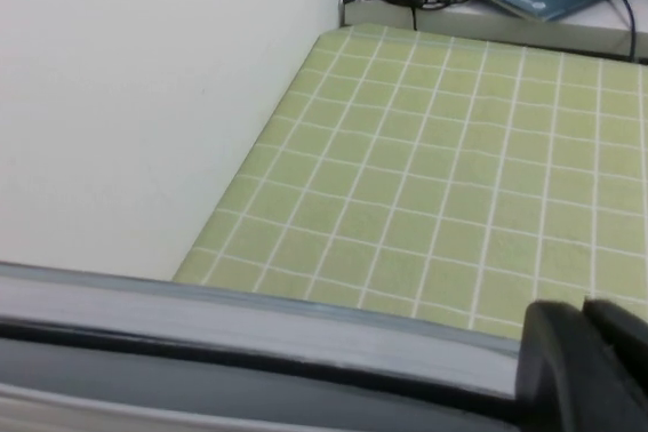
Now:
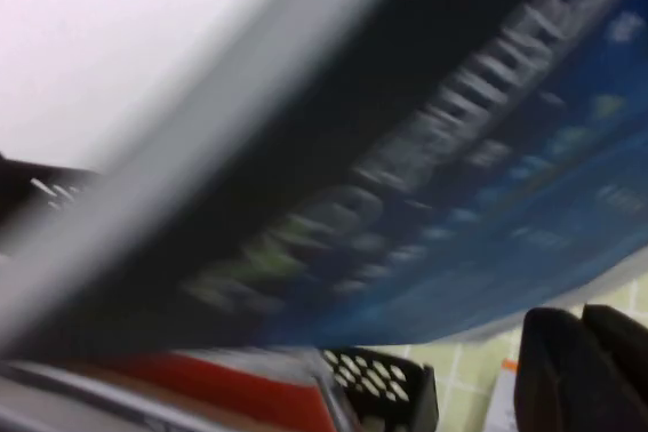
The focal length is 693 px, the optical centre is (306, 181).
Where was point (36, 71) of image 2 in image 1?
out of view
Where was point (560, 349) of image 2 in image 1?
on the gripper
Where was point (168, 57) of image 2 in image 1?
[49, 133]
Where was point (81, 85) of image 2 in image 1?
out of view
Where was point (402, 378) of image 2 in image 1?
out of view
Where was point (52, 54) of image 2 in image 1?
out of view
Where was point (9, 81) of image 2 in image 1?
out of view
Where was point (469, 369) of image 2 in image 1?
out of view
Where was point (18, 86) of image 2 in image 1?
out of view
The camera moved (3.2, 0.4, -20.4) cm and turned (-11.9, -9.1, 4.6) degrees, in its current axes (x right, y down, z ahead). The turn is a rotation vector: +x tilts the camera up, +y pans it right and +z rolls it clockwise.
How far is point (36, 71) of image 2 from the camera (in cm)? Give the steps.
In image 1: out of view, so can't triangulate
Estimated depth ≈ 54.9 cm
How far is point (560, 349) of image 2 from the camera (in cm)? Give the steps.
In image 1: it moves with the camera, so can't triangulate
Estimated depth ≈ 9.7 cm
